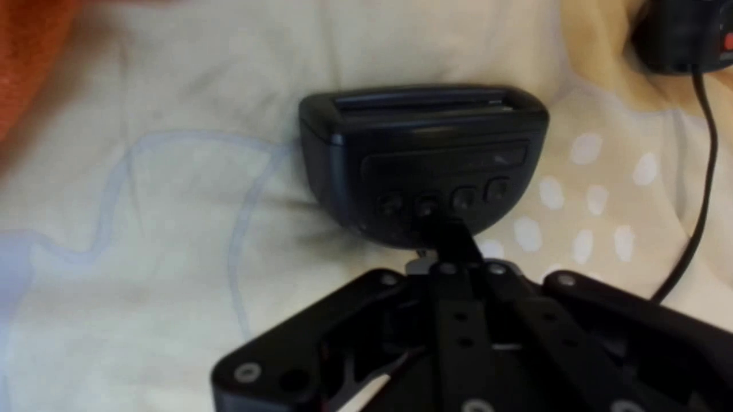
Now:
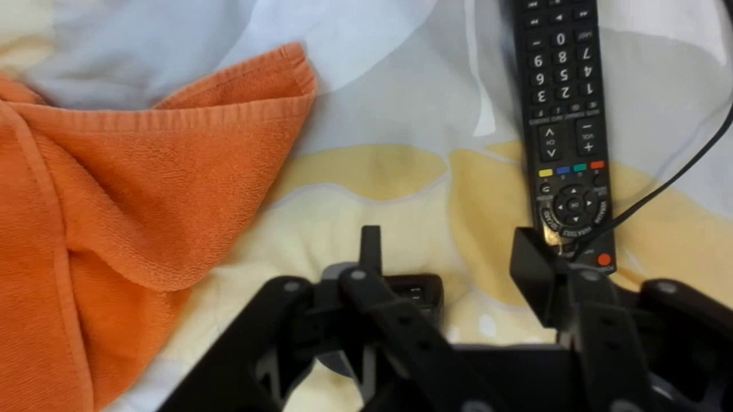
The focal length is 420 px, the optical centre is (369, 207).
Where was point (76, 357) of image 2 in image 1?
out of view
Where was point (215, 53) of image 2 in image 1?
out of view
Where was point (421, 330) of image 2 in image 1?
on the gripper
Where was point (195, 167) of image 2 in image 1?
out of view
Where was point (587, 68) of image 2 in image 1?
out of view
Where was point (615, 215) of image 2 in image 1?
out of view
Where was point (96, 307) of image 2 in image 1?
out of view
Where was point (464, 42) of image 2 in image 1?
out of view
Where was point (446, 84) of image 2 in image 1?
out of view
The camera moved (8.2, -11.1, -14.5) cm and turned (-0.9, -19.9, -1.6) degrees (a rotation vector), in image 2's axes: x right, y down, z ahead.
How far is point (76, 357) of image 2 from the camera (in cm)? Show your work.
Same point in image 1: out of view, so can't triangulate
Estimated depth ≈ 27.1 cm
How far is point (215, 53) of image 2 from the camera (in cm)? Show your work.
Same point in image 1: out of view, so can't triangulate
Estimated depth ≈ 27.0 cm
